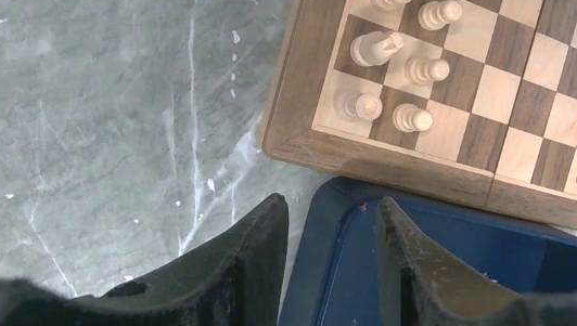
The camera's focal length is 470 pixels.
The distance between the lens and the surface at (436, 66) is 9.2in.
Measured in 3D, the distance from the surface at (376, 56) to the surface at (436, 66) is 1.5in.
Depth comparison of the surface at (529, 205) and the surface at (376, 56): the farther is the surface at (529, 205).
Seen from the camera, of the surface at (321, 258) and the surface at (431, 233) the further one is the surface at (431, 233).
